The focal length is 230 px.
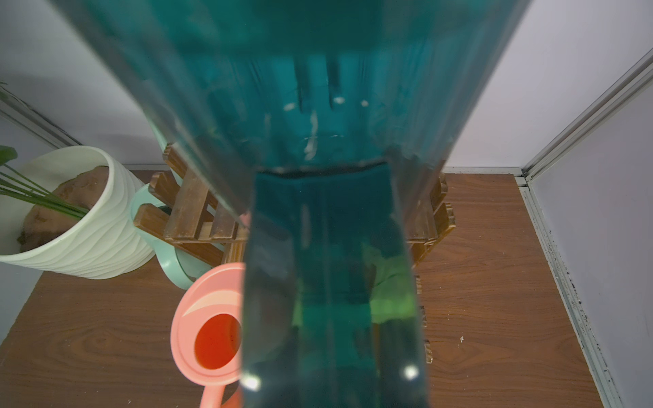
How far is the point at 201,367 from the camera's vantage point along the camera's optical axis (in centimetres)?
19.1

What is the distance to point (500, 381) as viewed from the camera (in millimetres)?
396

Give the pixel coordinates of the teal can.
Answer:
(328, 105)

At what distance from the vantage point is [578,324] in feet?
1.426

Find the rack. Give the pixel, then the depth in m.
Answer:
(191, 211), 0.249 m

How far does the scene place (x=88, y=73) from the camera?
38.6cm

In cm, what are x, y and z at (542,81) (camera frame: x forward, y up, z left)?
(41.3, 21.0, -37.0)

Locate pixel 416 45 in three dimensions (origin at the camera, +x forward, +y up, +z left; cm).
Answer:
(4.4, 2.9, -1.5)

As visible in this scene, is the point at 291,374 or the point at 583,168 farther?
the point at 583,168

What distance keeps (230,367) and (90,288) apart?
1.768ft

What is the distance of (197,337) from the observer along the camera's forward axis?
20.1 centimetres

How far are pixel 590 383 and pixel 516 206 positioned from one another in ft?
1.058

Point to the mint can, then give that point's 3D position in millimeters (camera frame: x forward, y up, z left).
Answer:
[168, 265], at (361, -89, 268)

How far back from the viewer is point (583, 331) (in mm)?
429

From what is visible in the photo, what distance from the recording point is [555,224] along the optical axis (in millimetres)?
547

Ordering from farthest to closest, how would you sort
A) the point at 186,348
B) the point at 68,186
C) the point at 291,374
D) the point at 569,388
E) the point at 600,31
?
the point at 68,186
the point at 569,388
the point at 600,31
the point at 186,348
the point at 291,374

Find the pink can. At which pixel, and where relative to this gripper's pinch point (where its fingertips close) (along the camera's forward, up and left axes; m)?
(208, 332), offset (0.112, -0.057, 0.119)

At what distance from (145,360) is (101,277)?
0.590ft

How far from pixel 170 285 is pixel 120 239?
13.0 cm

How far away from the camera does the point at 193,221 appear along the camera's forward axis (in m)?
0.243

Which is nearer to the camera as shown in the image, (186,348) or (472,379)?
(186,348)
